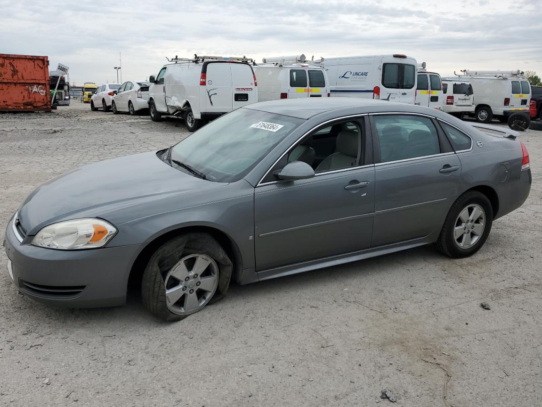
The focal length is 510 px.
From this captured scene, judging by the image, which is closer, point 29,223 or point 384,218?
point 29,223

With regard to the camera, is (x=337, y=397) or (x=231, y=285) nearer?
(x=337, y=397)

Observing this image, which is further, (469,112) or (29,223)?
(469,112)

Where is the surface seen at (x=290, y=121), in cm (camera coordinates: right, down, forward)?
(16, -67, 415)

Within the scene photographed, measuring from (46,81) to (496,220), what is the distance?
65.9 ft

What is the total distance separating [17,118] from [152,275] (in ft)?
59.7

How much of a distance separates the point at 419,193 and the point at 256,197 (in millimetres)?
1571

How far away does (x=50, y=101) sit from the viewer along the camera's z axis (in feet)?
71.5

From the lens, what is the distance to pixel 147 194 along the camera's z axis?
3.55 m

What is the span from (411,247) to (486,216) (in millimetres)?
891

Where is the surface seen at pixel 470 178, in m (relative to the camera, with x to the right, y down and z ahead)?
(1.82, -0.23, 4.65)

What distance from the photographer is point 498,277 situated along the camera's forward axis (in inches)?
178

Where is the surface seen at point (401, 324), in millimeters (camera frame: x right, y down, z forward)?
(932, 861, 3640)

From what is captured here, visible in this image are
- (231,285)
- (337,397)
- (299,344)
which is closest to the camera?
(337,397)

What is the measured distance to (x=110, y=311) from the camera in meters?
3.65

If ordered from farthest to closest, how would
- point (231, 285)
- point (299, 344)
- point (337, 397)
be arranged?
point (231, 285) > point (299, 344) > point (337, 397)

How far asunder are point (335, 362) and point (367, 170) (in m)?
1.67

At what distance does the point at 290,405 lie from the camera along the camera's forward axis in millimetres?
2735

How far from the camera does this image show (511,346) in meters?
3.39

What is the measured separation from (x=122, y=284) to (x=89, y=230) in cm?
41

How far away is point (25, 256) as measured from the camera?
10.7 feet

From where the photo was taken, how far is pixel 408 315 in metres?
3.77

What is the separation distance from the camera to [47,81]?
21268 mm
